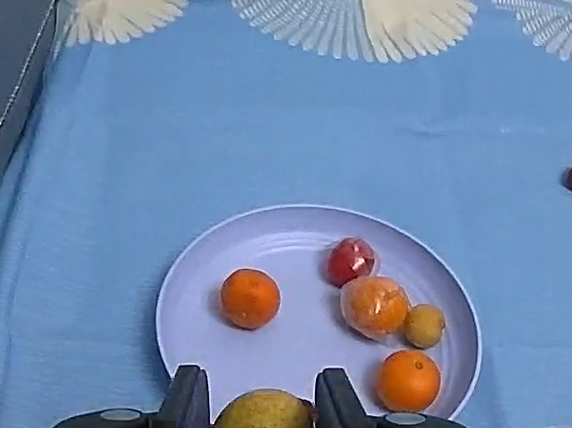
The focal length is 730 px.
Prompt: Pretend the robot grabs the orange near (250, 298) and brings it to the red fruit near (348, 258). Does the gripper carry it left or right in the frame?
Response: right

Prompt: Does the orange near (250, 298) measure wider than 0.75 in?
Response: yes

